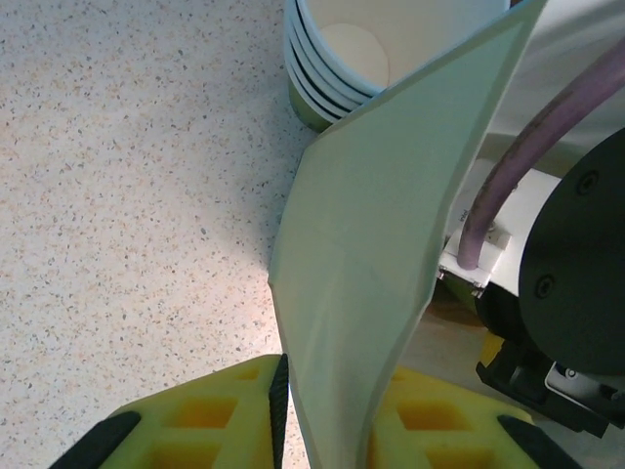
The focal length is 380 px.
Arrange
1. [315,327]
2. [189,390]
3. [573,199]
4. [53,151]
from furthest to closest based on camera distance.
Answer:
[53,151] > [315,327] > [573,199] > [189,390]

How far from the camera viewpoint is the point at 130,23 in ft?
0.947

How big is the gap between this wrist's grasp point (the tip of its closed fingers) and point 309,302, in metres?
0.041

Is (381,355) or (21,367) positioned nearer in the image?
(381,355)

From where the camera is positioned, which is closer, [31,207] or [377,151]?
[377,151]

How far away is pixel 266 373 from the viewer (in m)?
0.077

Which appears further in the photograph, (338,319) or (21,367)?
(21,367)

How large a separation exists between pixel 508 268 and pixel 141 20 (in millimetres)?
308

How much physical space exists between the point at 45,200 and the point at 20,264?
0.176 feet

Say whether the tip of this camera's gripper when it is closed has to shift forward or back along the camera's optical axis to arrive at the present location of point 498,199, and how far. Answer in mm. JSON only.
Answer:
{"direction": "forward", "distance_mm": 23}

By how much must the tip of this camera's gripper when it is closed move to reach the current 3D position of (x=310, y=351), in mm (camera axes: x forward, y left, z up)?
(22, 2, -1)

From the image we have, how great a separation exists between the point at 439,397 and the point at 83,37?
0.342m

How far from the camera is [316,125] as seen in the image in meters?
0.268

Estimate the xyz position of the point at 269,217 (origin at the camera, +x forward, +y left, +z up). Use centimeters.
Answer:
(31.9, 3.6, 1.4)

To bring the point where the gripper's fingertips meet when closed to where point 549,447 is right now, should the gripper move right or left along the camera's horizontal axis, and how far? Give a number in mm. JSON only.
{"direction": "right", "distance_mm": 33}

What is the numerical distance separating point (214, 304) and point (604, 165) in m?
0.286

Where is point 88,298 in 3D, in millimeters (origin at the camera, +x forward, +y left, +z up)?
(304, 181, -52)

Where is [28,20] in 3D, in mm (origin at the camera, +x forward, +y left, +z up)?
(278, 209, 158)

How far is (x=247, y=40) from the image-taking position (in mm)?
303

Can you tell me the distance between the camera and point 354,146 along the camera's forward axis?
0.138m

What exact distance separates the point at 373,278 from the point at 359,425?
0.098 ft

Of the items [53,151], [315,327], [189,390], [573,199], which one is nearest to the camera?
[189,390]

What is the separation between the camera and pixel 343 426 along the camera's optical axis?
0.254 ft

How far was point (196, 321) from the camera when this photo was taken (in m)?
0.319

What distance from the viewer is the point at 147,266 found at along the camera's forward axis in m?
0.308

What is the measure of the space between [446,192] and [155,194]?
0.925 ft

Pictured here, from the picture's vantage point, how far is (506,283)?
0.152 metres
